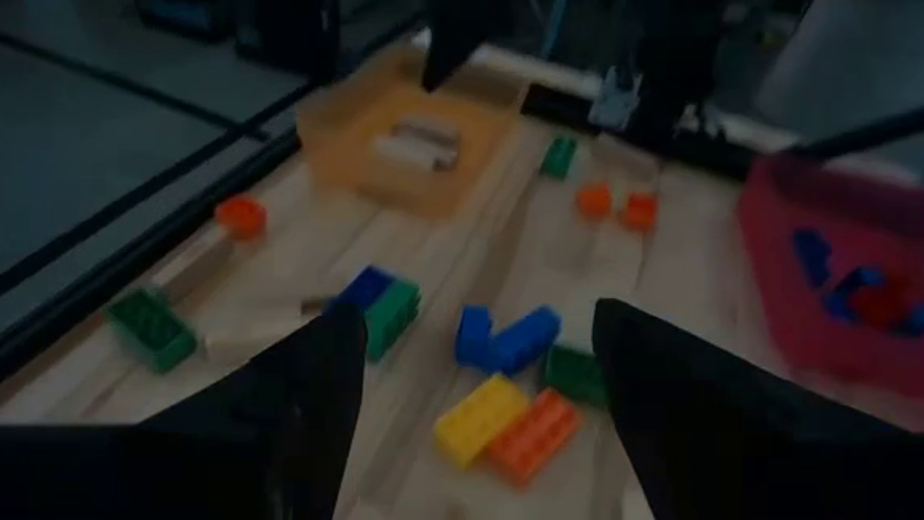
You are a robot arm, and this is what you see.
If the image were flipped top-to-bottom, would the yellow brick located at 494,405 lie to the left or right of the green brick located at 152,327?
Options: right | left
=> right
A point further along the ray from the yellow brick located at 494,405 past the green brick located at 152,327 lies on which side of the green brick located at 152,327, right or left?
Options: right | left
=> left
